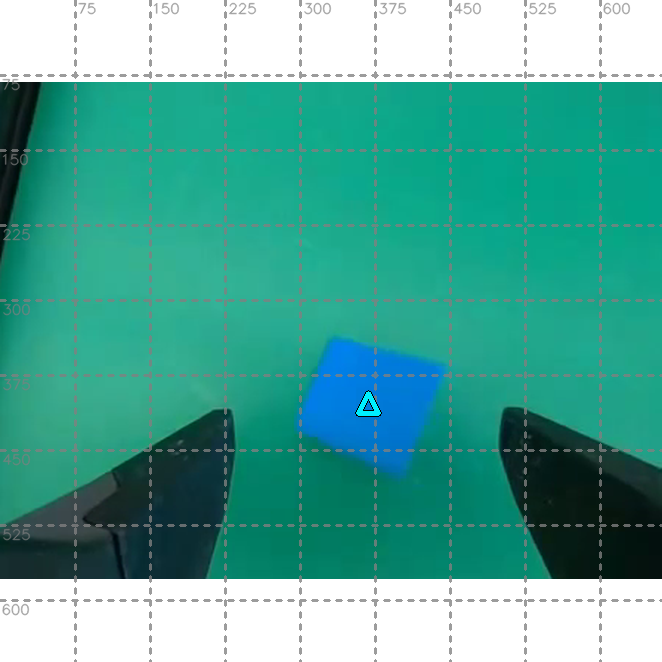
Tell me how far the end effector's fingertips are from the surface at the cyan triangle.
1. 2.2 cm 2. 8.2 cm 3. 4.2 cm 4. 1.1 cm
1
